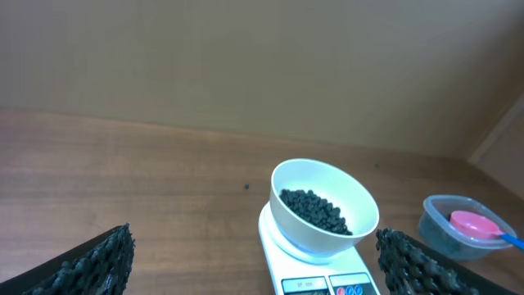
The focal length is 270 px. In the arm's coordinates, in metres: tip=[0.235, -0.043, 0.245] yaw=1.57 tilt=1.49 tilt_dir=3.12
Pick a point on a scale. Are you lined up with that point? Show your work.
Scale: pixel (308, 274)
Where the gripper would land if it went straight down: below the picture
Error right in the picture ≈ 0.123 m
Error up in the picture ≈ 0.159 m
Picture right, in the arm's axes = (cos(yaw), sin(yaw)) = (cos(1.57), sin(1.57)) = (0.001, 1.000)
Picture up, in the arm's axes = (-sin(yaw), cos(yaw)) = (-1.000, 0.001)
Move = error right × picture right + error up × picture up = 0.123 × (0.001, 1.000) + 0.159 × (-1.000, 0.001) = (-0.159, 0.123) m
Target = tip + move = (0.235, -0.043) + (-0.159, 0.123) = (0.076, 0.080) m
Length of the move = √((-0.159)² + 0.123²) = 0.201 m
Lined up (within 0.02 m)? 0.201 ≥ 0.02, so no
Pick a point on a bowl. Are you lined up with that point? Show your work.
Bowl: pixel (306, 174)
Where the gripper would land if it went straight down: below the picture
Error right in the picture ≈ 0.125 m
Error up in the picture ≈ 0.314 m
Picture right, in the arm's axes = (cos(yaw), sin(yaw)) = (cos(1.57), sin(1.57)) = (0.001, 1.000)
Picture up, in the arm's axes = (-sin(yaw), cos(yaw)) = (-1.000, 0.001)
Move = error right × picture right + error up × picture up = 0.125 × (0.001, 1.000) + 0.314 × (-1.000, 0.001) = (-0.314, 0.125) m
Target = tip + move = (0.235, -0.043) + (-0.314, 0.125) = (-0.079, 0.082) m
Length of the move = √((-0.314)² + 0.125²) = 0.338 m
Lined up (within 0.02 m)? 0.338 ≥ 0.02, so no
